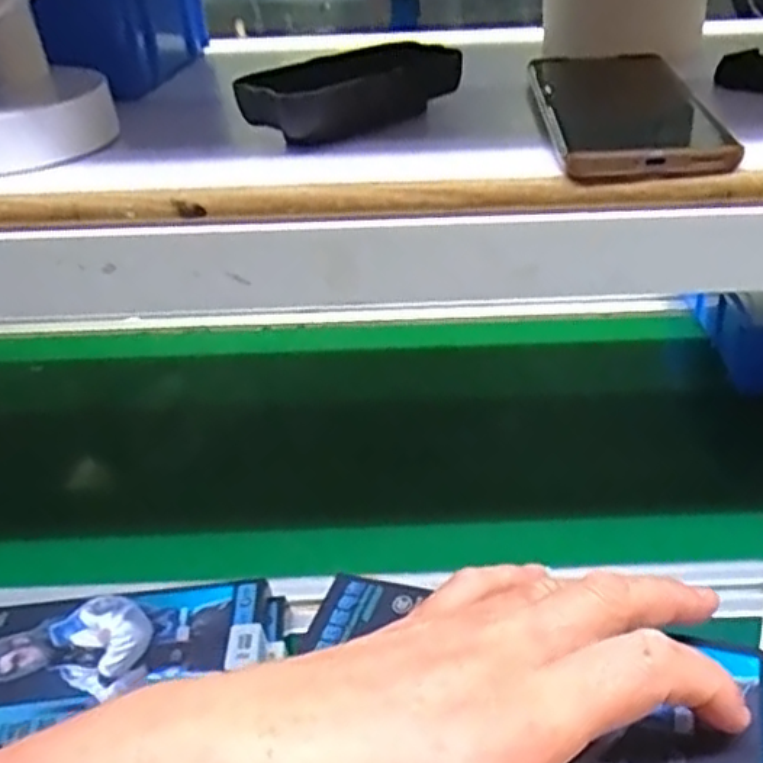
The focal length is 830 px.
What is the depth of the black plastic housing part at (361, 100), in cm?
41.5
